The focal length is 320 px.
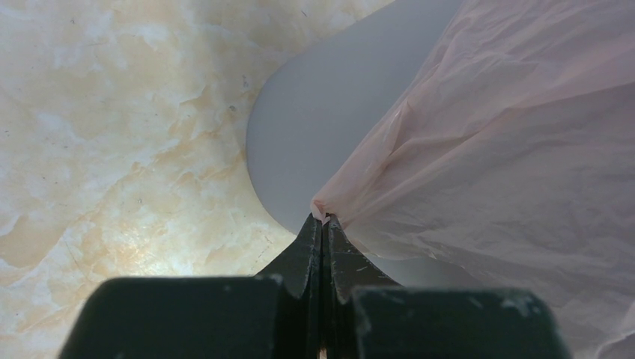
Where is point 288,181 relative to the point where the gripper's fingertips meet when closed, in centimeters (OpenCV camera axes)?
(-2.6, -1.8, 9.4)

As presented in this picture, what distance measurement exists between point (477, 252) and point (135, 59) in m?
0.248

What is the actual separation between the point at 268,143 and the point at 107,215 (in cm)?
12.5

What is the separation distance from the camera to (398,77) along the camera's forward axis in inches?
6.98

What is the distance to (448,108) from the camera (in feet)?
0.511

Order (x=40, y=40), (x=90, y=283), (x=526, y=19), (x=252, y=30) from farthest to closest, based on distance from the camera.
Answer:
(x=252, y=30) → (x=90, y=283) → (x=40, y=40) → (x=526, y=19)

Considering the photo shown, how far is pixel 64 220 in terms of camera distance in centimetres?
21.3

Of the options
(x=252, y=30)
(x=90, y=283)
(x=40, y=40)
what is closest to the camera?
(x=40, y=40)

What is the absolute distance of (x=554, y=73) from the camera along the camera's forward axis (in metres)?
0.128

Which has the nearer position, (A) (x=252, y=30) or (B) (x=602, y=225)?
(B) (x=602, y=225)

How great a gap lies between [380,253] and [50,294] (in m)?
0.220

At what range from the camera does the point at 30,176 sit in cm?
20.1

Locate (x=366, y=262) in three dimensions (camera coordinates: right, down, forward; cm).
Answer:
(1.2, 2.3, 8.8)

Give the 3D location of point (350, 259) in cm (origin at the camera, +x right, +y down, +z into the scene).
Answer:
(0.8, 2.2, 9.1)

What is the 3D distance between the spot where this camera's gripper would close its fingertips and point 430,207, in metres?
0.052

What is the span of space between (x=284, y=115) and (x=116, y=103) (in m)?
0.117

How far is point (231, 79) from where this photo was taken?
0.269 m

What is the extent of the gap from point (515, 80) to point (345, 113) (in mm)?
91

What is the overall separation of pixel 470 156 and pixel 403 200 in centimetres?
3.6

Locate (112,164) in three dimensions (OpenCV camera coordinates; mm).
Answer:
(-148, -11, 226)

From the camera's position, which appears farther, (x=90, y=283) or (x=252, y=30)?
(x=252, y=30)

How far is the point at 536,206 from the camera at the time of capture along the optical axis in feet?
0.427

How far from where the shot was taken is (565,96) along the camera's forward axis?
0.122 metres

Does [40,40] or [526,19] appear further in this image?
[40,40]

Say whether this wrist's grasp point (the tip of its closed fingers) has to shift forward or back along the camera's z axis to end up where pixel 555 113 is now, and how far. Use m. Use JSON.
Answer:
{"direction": "back", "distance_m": 0.025}

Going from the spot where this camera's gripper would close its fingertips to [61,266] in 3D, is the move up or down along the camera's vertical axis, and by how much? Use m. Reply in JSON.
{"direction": "down", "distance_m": 0.039}

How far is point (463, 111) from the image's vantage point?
0.493ft
